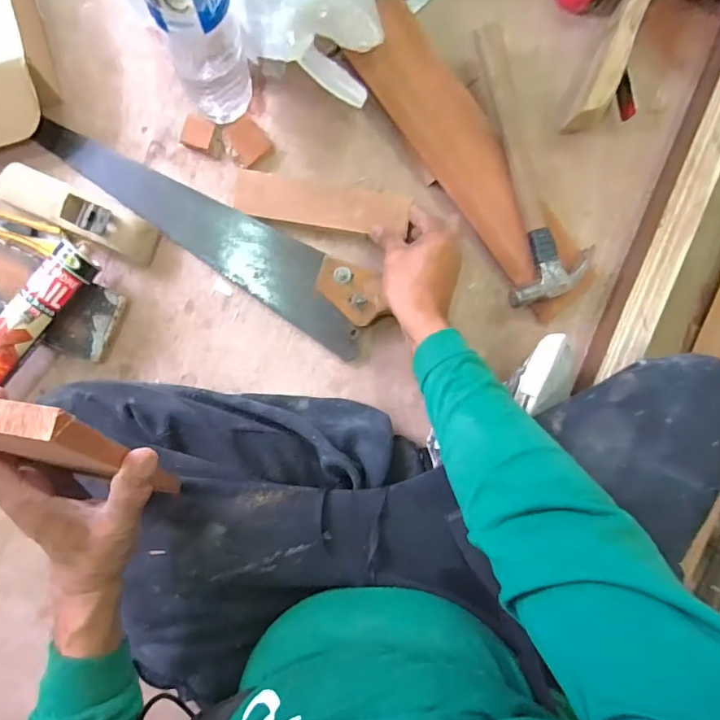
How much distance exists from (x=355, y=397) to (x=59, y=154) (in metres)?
0.44

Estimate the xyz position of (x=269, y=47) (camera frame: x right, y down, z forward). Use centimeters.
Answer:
(-9.5, -30.3, 50.4)

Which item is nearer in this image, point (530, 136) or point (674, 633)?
point (674, 633)

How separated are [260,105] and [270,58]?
0.236 feet

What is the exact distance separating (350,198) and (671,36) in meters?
0.40

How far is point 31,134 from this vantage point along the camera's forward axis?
1.678 ft

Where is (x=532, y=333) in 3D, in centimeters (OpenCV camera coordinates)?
(20.0, -2.5, 59.6)

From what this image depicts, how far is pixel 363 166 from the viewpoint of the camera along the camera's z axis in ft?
1.94

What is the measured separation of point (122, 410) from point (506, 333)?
1.443ft

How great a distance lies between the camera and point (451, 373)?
1.446ft

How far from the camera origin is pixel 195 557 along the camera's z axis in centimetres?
40.1

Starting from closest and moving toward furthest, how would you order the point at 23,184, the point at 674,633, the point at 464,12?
the point at 674,633 → the point at 23,184 → the point at 464,12

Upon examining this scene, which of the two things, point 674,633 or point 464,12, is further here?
point 464,12

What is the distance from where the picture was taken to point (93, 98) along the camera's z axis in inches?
21.62

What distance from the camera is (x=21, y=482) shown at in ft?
0.88

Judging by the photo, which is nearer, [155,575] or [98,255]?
[155,575]

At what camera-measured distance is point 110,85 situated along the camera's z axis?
1.816 feet

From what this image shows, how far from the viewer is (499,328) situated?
1.964 ft

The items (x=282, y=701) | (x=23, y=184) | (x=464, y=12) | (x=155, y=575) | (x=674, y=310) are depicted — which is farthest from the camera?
(x=674, y=310)

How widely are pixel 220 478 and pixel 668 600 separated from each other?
345mm

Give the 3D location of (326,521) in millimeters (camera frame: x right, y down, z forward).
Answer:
(-33, 153, 422)

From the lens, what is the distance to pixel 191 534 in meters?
0.41

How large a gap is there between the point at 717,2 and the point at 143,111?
2.144 feet
